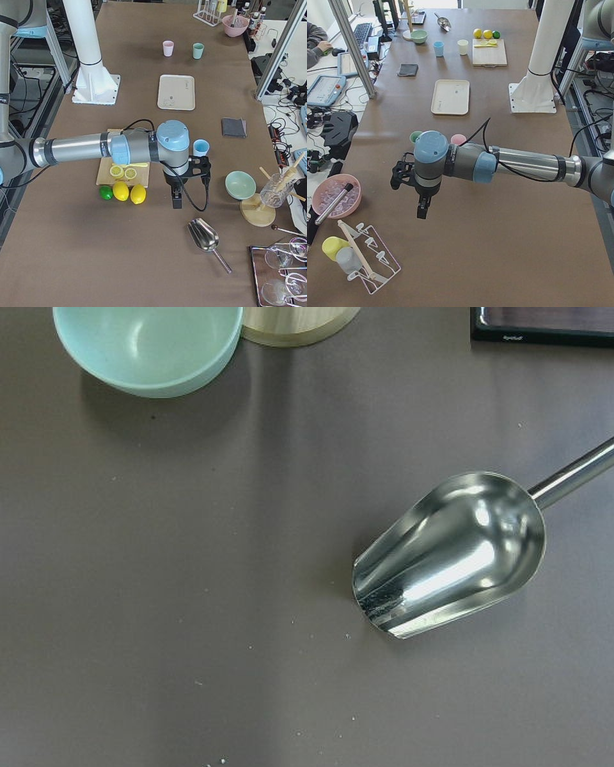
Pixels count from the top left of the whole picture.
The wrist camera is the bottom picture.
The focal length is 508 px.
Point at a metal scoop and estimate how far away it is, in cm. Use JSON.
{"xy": [462, 565], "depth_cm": 38.2}
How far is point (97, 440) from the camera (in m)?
0.407
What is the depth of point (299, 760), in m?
0.384
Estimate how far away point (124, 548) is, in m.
0.397
